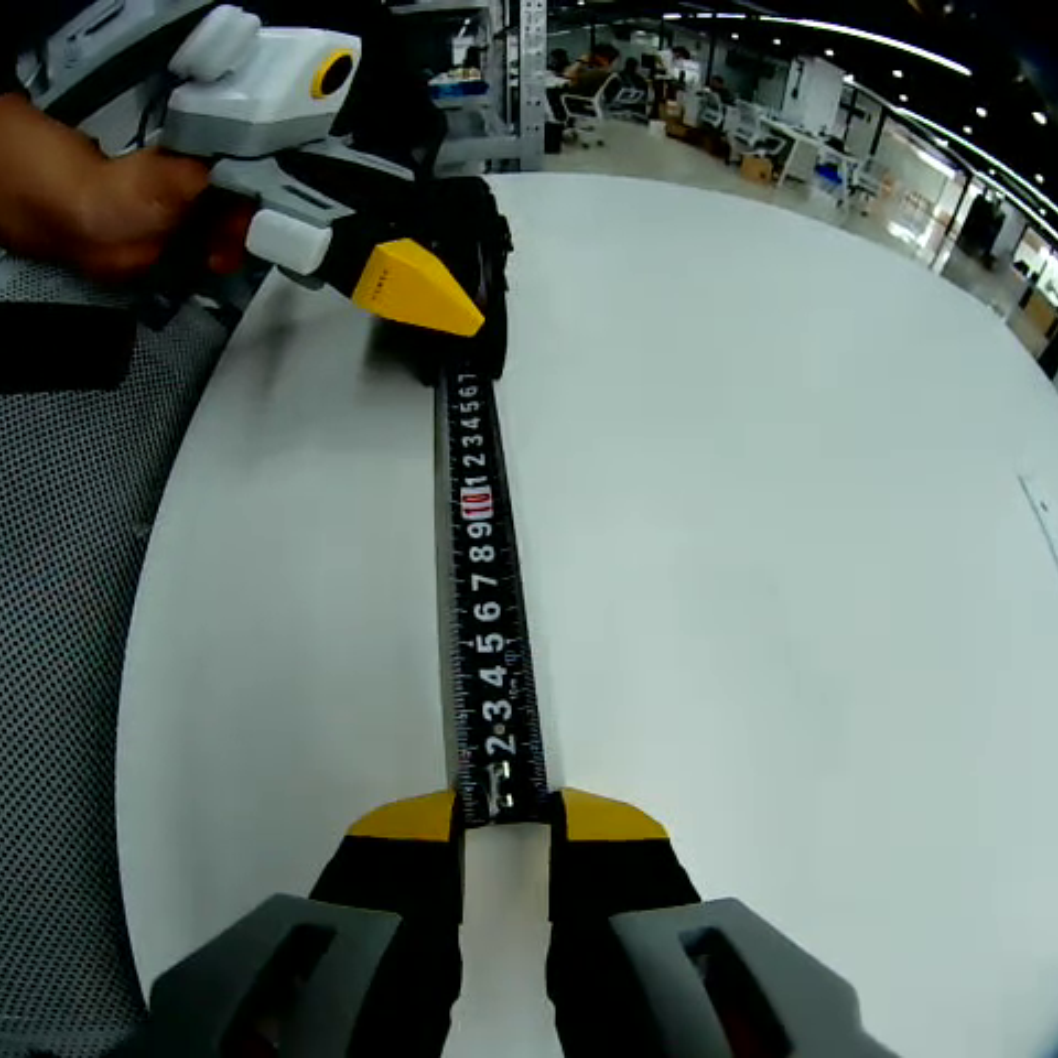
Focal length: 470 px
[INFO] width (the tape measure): 2.2 centimetres
